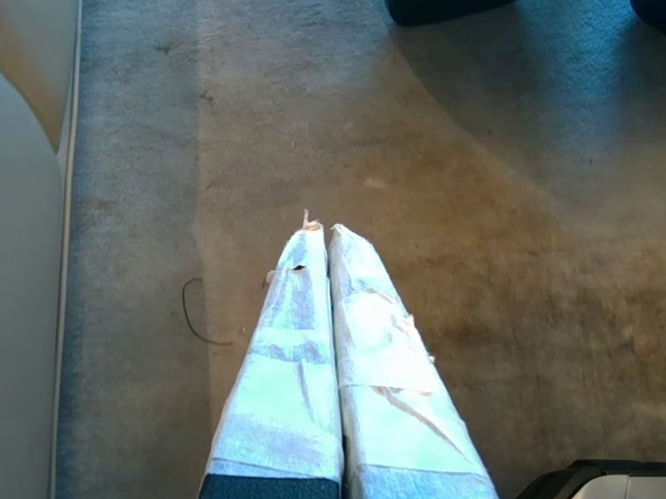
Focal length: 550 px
1. Work out how far the surface at column 638, row 43 is from the surface at column 228, row 353. I need it in inches. Reply in plain English.
The distance is about 30.1 inches.
2. Estimate the distance between the camera and the surface at column 352, row 185. I need it in inches. Reply in plain English.
Its depth is about 30.0 inches.
3. Estimate how far from the lens the surface at column 156, row 123 is. I need it in inches. Reply in plain English.
The depth is 30.4 inches.
4. Q: distance between the surface at column 518, row 369 and the surface at column 578, row 496 (inches)? Reply in plain English.
Straight line: 11.8 inches.
5. what depth is the surface at column 578, row 496 at
I need it in inches. Reply in plain English.
Around 15.6 inches.
6. Between the surface at column 518, row 369 and the surface at column 638, row 43, which is further from where the shot was taken? Reply in plain English.
The surface at column 638, row 43 is more distant.
7. Quick one: depth of the surface at column 228, row 353 (inches)? Reply in plain English.
Close to 26.2 inches.
8. Tell me the distance from the viewpoint to the surface at column 629, row 286. I need it in inches. Reply in plain English.
About 29.3 inches from the camera.
